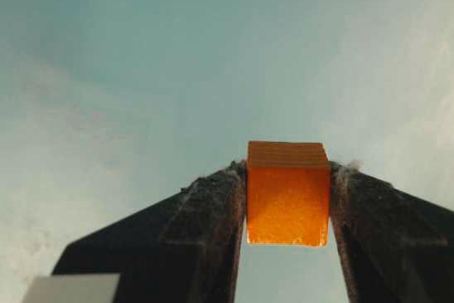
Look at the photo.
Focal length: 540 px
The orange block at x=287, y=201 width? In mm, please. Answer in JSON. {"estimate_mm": 22}
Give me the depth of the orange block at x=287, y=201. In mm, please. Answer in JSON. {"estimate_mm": 142}
